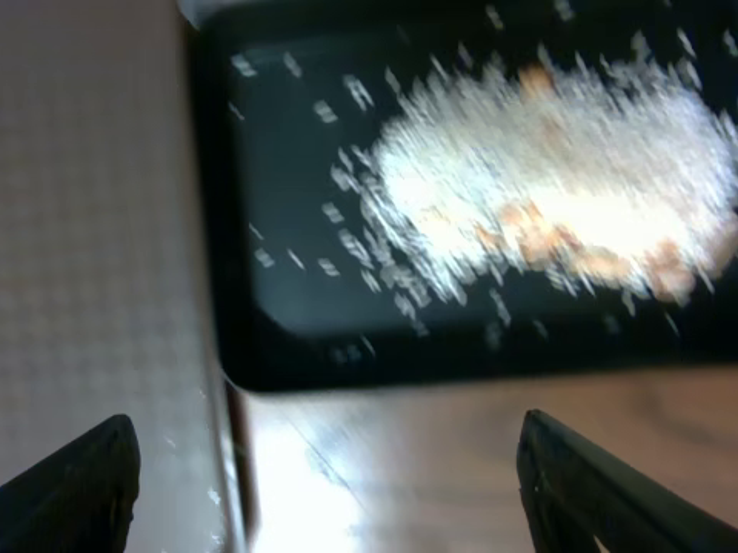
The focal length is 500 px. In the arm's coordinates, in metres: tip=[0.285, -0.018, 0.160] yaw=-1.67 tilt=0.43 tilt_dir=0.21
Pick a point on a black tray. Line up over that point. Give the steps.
Black tray: at (314, 332)
Going straight down, the gripper lands at: (364, 334)
Gap right in the picture ~ -0.026 m
Gap up in the picture ~ 0.000 m
Picture right, in the arm's axes = (cos(yaw), sin(yaw)) = (cos(-1.67), sin(-1.67)) = (-0.099, -0.995)
Picture up, in the arm's axes = (-sin(yaw), cos(yaw)) = (0.995, -0.099)
Move = gap right * picture right + gap up * picture up = -0.026 * (-0.099, -0.995) + 0.000 * (0.995, -0.099) = (0.003, 0.026) m
Goal = tip + move = (0.285, -0.018) + (0.003, 0.026) = (0.288, 0.008) m
Length of the move = sqrt(0.003**2 + 0.026**2) = 0.026 m
Lined up before moving (within 0.02 m)? 0.026 >= 0.02, so no
